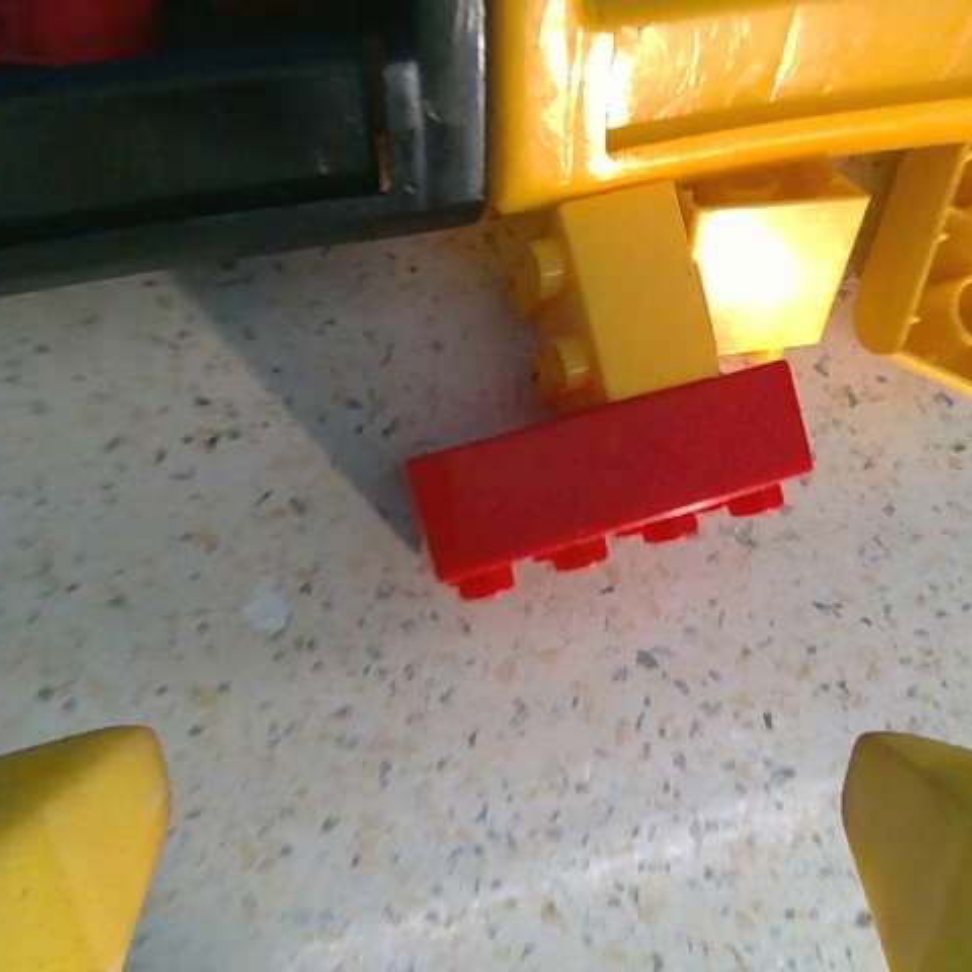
With the red studded plastic brick located at (x=608, y=482) as the fixed target, is the yellow brick located at (x=624, y=292) moved down or up in the image? down
if the fingers only open to 4cm, is the red studded plastic brick located at (x=608, y=482) too wide for them? no
